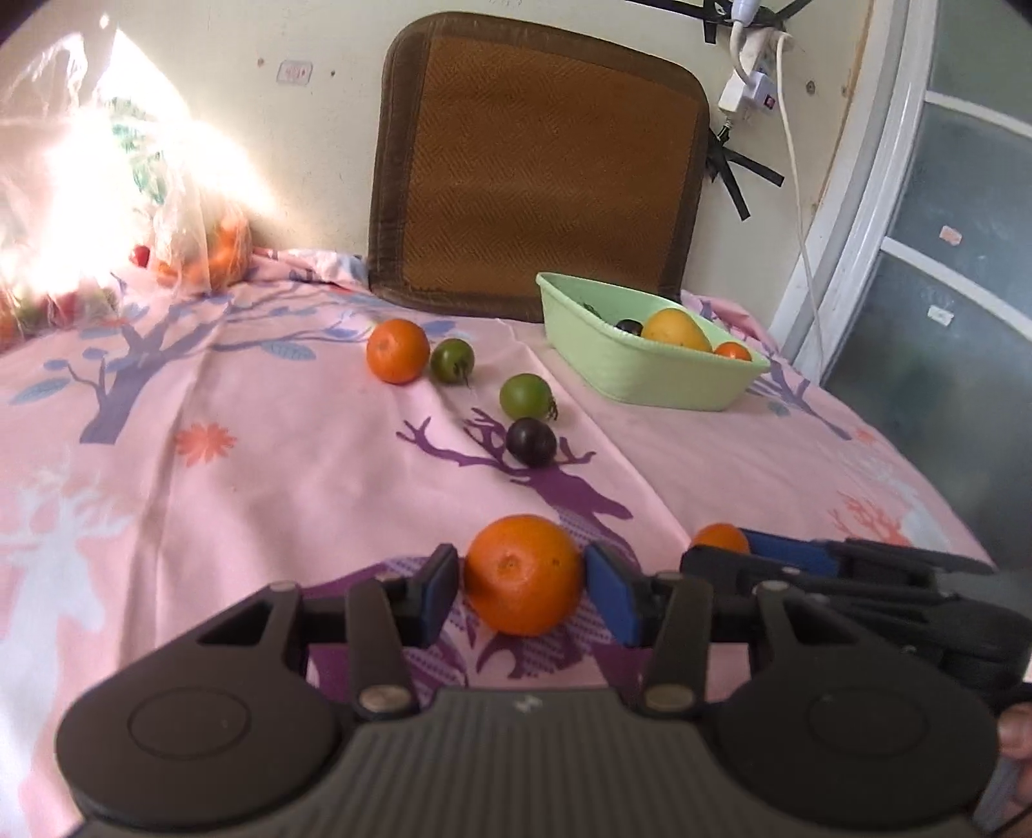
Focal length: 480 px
> Where in the image do you see the green tub, and how far from the camera (in inches)?
(636, 370), 12.5in
> At which pixel can you see the brown woven cushion, and how far away, in inches?
(542, 168), 17.9in
> Point to the mango, then give the depth in inches.
(674, 327), 14.3in
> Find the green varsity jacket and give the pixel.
not in frame
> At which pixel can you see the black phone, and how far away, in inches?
not found
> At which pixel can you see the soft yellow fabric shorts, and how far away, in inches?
not in view
> Where in the image can you see a dark plum?
(529, 442)
